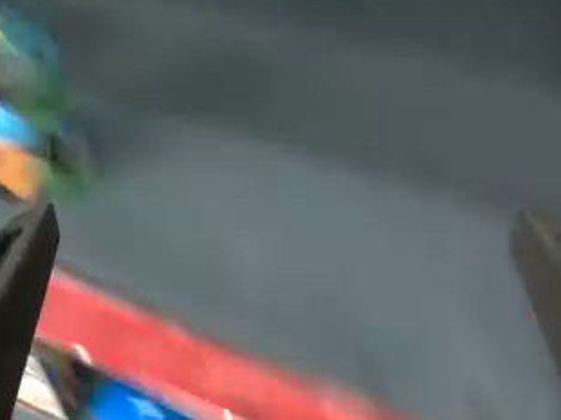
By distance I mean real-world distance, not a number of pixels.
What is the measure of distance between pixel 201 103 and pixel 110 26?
0.129 meters

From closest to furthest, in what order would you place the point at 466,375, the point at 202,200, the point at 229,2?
the point at 466,375 < the point at 202,200 < the point at 229,2

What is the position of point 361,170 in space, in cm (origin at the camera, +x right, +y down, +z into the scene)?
(4.7, -2.3, 34.7)

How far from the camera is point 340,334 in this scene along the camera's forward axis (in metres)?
0.271

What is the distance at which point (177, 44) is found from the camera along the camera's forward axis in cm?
44.1

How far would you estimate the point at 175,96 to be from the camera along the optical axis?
1.308 feet

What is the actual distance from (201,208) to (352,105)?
128 mm

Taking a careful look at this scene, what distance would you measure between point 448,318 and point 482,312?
17 mm

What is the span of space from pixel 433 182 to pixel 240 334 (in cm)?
14.5

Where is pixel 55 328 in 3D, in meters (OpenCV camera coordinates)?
(-0.122, 0.065, 0.309)

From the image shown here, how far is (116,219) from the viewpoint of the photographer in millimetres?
320

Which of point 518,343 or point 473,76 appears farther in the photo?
point 473,76

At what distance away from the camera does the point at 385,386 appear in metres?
0.252

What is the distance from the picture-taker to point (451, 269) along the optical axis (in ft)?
0.973

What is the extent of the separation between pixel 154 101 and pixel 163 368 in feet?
0.623

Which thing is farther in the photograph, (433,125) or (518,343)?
(433,125)

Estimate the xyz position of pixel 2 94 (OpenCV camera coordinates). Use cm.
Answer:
(-15.1, -6.2, 31.2)

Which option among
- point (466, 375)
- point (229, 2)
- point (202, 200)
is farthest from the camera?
point (229, 2)

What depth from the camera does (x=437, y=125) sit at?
37.4 cm

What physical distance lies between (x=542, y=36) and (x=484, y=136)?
0.114 meters

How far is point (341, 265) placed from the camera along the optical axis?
29.9 centimetres

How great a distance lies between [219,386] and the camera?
26.3 cm

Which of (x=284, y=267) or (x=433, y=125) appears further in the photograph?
(x=433, y=125)
